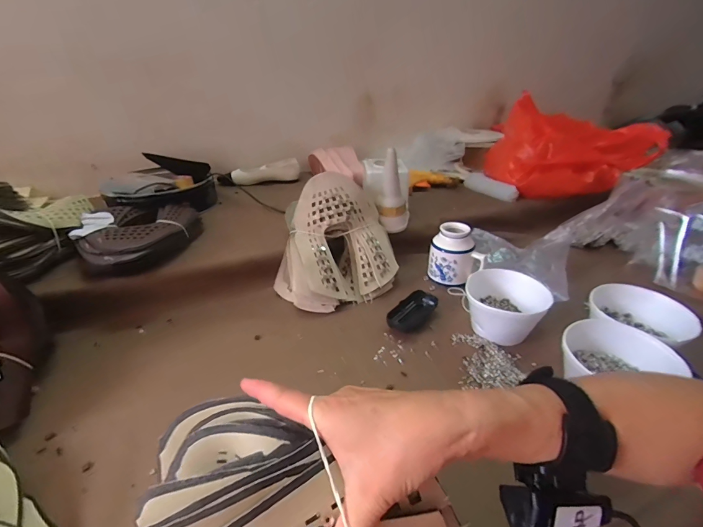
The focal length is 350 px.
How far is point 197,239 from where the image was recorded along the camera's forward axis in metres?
0.75

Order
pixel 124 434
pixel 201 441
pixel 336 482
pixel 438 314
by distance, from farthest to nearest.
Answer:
pixel 438 314, pixel 124 434, pixel 201 441, pixel 336 482

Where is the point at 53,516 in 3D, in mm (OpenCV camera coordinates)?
(-308, 261, 360)

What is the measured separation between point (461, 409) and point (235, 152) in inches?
42.20

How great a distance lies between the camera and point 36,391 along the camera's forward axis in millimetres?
497

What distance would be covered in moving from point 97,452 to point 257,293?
0.33m

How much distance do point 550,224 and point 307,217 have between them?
2.130ft

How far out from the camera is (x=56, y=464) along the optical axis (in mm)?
410

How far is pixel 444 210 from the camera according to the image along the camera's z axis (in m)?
0.99

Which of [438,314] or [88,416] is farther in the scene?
[438,314]

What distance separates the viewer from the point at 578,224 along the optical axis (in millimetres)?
879

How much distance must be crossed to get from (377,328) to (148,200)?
23.77 inches

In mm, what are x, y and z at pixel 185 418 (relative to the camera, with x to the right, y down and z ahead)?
(-142, 133, 300)

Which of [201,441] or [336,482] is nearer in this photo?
[336,482]

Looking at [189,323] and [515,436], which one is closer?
[515,436]

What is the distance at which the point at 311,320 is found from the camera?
627 millimetres

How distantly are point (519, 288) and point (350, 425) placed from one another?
488mm

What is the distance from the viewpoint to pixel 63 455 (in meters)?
0.42

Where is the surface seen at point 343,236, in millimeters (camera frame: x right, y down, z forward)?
(-17, -57, 733)

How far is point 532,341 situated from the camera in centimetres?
56.7

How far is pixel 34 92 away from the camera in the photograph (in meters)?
0.86

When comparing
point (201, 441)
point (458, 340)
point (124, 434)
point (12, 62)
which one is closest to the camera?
point (201, 441)

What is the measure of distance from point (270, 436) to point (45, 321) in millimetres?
526
